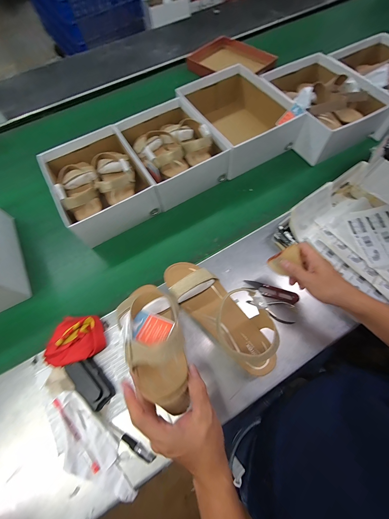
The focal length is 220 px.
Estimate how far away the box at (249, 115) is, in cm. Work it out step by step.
Edge pixels: (221, 70), (274, 157)
Real size across the view ≈ 31.0 cm
Size in the image = √((274 − 221)² + (157 − 70)²) = 102 px
Depth = focal length × real size / size in the image = 220 × 31.0 / 102 = 66.9 cm
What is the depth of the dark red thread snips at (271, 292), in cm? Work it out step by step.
Edge pixels: (244, 282), (299, 299)
Real size across the view ≈ 12.7 cm
Size in the image = √((299 − 244)² + (299 − 282)²) = 58 px
Depth = focal length × real size / size in the image = 220 × 12.7 / 58 = 48.2 cm
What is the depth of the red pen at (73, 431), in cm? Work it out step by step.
Edge pixels: (53, 400), (97, 473)
Real size across the view ≈ 15.4 cm
Size in the image = √((97 − 53)² + (473 − 400)²) = 85 px
Depth = focal length × real size / size in the image = 220 × 15.4 / 85 = 39.9 cm
